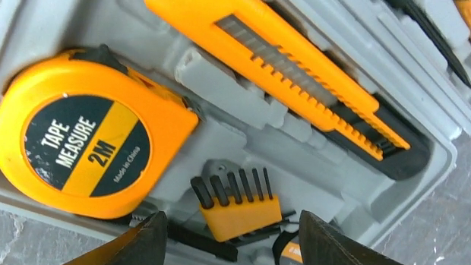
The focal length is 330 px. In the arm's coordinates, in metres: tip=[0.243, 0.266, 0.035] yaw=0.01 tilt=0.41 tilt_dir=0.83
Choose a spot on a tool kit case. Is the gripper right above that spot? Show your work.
Tool kit case: pixel (311, 154)
Spot straight below the gripper: (231, 215)
Error right in the image: about 0.044 m
Error up in the image: about 0.019 m
Image right, in the arm's axes = (cos(yaw), sin(yaw)) = (cos(0.01), sin(0.01)) = (1.000, 0.010)
Image up, in the arm's axes = (-sin(yaw), cos(yaw)) = (-0.010, 1.000)
Move = error right * image right + error up * image up = 0.044 * (1.000, 0.010) + 0.019 * (-0.010, 1.000) = (0.044, 0.019) m
Target = tip + move = (0.243, 0.266) + (0.044, 0.019) = (0.287, 0.285) m
Length of the move = sqrt(0.044^2 + 0.019^2) = 0.048 m
Lined up (within 0.02 m)? 0.048 >= 0.02, so no
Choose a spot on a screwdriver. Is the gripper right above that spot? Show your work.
Screwdriver: pixel (412, 12)
Spot straight below the gripper: (231, 215)
Error right in the image: about 0.076 m
Error up in the image: about 0.080 m
Image right, in the arm's axes = (cos(yaw), sin(yaw)) = (cos(0.01), sin(0.01)) = (1.000, 0.010)
Image up, in the arm's axes = (-sin(yaw), cos(yaw)) = (-0.010, 1.000)
Move = error right * image right + error up * image up = 0.076 * (1.000, 0.010) + 0.080 * (-0.010, 1.000) = (0.075, 0.081) m
Target = tip + move = (0.243, 0.266) + (0.075, 0.081) = (0.318, 0.347) m
Length of the move = sqrt(0.075^2 + 0.081^2) = 0.110 m
Lined up (within 0.02 m)? 0.110 >= 0.02, so no
